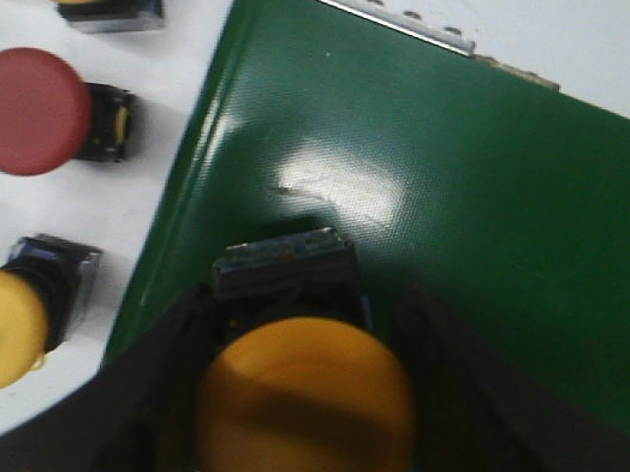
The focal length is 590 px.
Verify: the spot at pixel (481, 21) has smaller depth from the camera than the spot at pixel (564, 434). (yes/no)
No.
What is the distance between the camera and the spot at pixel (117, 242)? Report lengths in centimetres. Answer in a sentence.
The camera is 25.1 centimeters from the spot at pixel (117, 242).
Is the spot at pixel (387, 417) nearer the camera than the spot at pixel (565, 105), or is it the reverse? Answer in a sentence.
It looks like the spot at pixel (387, 417) is nearer.
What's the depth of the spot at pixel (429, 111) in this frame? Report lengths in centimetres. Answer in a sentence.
That's 18.8 centimeters.
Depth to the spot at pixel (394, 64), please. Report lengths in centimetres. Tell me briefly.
Roughly 18.5 centimeters.
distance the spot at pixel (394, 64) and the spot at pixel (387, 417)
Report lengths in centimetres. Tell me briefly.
Straight line: 12.0 centimeters.
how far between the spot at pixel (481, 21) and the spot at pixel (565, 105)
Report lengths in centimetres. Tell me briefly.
Looks like 8.0 centimeters.
